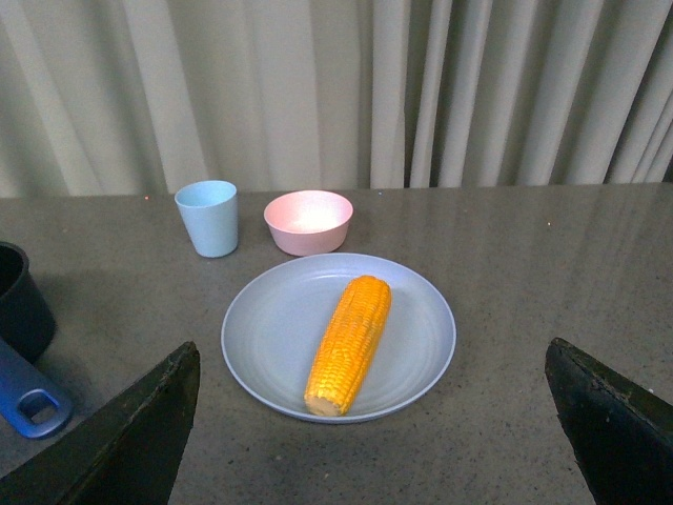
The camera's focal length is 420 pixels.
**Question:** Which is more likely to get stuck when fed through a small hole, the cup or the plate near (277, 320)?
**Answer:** The plate

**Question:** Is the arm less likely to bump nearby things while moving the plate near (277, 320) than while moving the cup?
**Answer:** No

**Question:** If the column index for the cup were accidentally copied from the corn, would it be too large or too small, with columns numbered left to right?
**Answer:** Too large

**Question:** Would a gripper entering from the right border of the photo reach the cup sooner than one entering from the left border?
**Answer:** No

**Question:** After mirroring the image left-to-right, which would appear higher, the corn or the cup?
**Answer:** The cup

